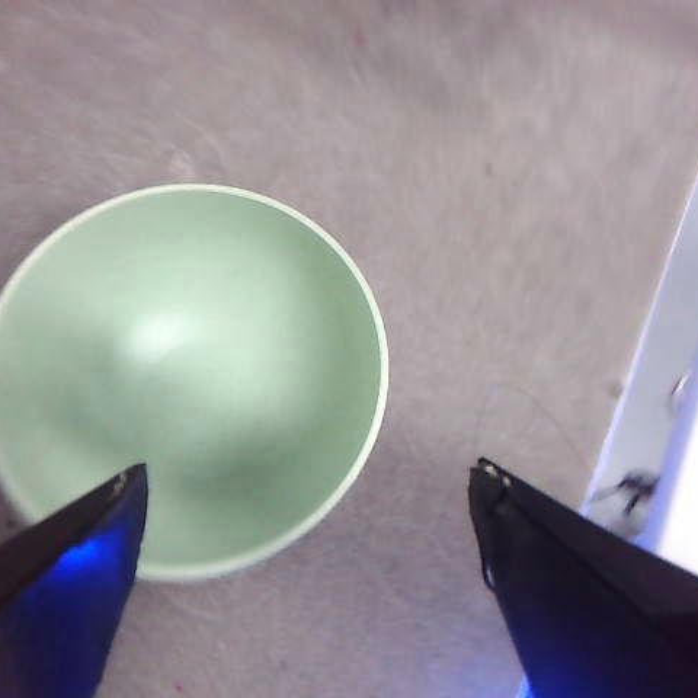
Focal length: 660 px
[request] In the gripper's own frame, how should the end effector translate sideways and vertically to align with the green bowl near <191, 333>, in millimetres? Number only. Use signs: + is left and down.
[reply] (62, 40)
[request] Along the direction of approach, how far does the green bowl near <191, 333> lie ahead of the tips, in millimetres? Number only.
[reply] 210
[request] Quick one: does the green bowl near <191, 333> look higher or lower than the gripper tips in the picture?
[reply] higher
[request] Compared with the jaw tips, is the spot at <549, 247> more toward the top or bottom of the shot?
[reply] top
